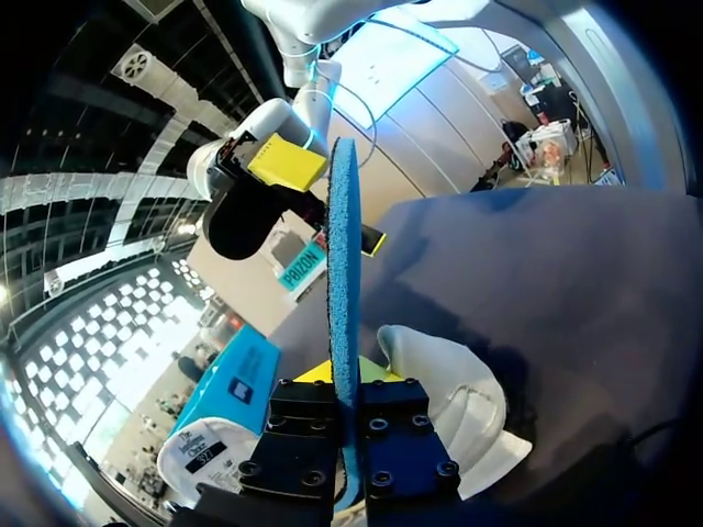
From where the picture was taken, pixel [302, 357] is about 0.50m away.
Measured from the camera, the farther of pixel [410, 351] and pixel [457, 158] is pixel [457, 158].
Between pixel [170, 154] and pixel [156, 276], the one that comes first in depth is pixel [170, 154].
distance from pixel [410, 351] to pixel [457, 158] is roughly 2.43m
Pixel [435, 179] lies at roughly 1.98m from the camera.
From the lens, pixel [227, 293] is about 2.43m away.
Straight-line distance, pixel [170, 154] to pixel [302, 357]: 5.80m.
